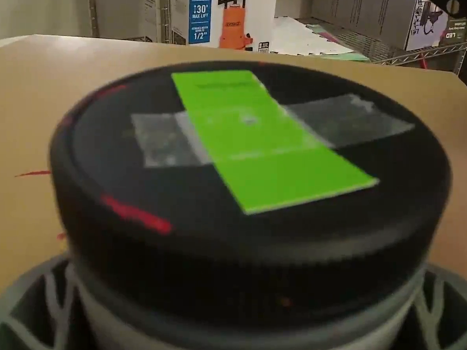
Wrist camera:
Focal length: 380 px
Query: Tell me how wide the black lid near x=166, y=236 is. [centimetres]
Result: ~6.2 cm.
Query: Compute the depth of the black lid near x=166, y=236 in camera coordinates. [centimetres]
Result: ~4.8 cm.
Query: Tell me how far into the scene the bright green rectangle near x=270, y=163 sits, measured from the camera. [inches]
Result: ~2.5 in.
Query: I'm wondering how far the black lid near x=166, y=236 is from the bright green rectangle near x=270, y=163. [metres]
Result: ~0.022 m.
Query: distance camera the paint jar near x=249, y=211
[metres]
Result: ~0.053 m.
